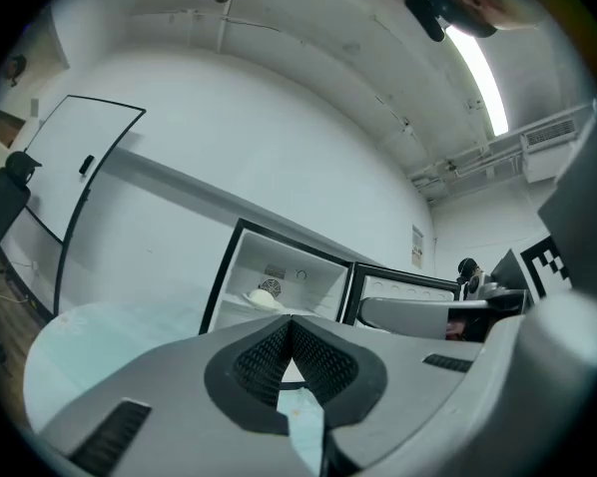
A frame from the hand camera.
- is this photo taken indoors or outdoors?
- indoors, in a room with white walls
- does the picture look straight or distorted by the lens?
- it's strongly distorted, with the curved look of a fisheye lens.
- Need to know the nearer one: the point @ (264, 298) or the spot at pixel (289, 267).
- the point @ (264, 298)
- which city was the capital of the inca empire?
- cusco was the capital of the inca empire.
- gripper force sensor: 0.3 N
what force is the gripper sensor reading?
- 0.3 N
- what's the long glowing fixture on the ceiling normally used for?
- lighting up the room
